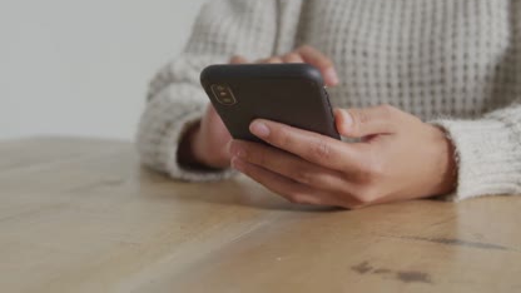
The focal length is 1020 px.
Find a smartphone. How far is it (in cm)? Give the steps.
Location: (269, 97)
Opposite edges: (202, 85), (331, 107)
Size in pixels = sqrt((331 - 202)^2 + (107 - 85)^2) = 131 px
Real size: about 7.6 cm
Depth = focal length * real size / size in pixels = 1020 * 7.6 / 131 = 59.2 cm
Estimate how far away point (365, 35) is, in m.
0.881
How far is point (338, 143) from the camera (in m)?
0.600
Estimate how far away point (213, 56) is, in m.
0.881
